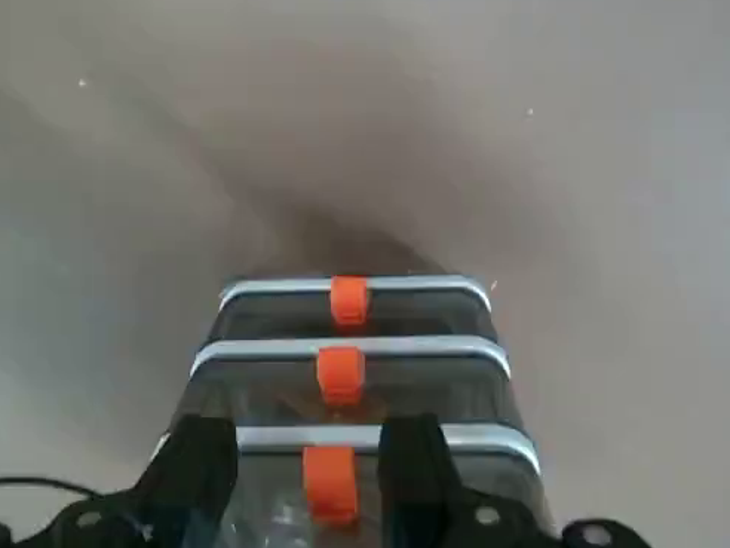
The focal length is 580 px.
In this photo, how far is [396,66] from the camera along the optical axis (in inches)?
8.98

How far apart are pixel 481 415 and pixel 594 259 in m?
0.108

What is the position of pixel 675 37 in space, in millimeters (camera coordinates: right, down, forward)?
(119, -91, 220)

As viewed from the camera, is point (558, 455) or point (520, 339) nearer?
point (520, 339)

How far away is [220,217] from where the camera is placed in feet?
0.865

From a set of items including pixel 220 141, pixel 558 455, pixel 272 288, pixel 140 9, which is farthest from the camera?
pixel 558 455

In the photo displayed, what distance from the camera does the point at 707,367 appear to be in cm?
29.6

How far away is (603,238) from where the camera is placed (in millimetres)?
263

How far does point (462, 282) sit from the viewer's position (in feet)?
0.888

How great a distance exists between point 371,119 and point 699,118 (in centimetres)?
13.4

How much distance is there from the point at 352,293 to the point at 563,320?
110 mm

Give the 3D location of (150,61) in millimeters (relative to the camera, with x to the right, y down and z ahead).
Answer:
(-88, -87, 230)

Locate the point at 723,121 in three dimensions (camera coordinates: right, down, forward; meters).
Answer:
(0.146, -0.063, 0.235)

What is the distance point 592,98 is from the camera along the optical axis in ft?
0.761

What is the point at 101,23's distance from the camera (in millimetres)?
223

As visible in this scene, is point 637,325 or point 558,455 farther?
point 558,455

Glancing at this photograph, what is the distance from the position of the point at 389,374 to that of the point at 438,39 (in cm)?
13.1

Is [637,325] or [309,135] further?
[637,325]

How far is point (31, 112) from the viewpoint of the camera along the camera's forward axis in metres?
0.241

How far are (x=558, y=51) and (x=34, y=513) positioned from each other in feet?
1.346

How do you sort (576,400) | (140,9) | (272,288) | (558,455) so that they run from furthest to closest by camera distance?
1. (558,455)
2. (576,400)
3. (272,288)
4. (140,9)

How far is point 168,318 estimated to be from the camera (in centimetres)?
29.2

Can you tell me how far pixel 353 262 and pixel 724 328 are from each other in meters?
0.184
